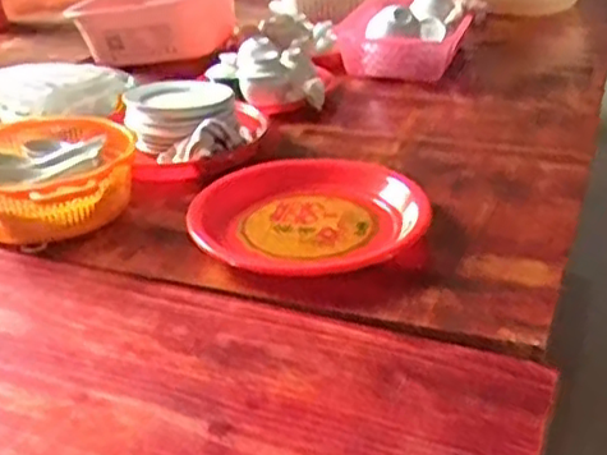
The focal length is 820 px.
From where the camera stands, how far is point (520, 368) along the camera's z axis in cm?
68.6

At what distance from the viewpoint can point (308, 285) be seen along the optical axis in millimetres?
805

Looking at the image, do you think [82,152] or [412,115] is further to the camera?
[412,115]

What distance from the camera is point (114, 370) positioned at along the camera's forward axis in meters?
0.707

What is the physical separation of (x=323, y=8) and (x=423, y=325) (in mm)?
903

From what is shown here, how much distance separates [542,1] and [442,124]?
1.901 feet

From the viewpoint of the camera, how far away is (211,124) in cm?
102.8

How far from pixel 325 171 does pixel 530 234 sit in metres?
0.248

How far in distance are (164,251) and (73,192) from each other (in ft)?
0.397

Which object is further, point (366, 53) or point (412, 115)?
point (366, 53)

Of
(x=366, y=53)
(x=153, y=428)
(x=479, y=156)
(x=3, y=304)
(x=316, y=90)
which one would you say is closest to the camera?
(x=153, y=428)

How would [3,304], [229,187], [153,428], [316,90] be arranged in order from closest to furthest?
[153,428]
[3,304]
[229,187]
[316,90]

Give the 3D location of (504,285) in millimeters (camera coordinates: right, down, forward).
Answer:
(188, 55, 765)

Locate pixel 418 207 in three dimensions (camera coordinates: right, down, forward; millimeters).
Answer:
(125, -22, 888)

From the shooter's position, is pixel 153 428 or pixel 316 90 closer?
pixel 153 428

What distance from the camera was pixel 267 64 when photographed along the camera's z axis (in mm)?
1231

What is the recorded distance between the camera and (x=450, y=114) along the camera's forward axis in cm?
115.9

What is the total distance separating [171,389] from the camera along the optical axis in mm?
679

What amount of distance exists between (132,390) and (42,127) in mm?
493

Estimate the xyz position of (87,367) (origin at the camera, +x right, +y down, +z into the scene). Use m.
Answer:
(-0.187, 0.121, 0.710)

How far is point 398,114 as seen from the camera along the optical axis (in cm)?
123.3

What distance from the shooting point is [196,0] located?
1.387 meters

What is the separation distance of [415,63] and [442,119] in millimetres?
182
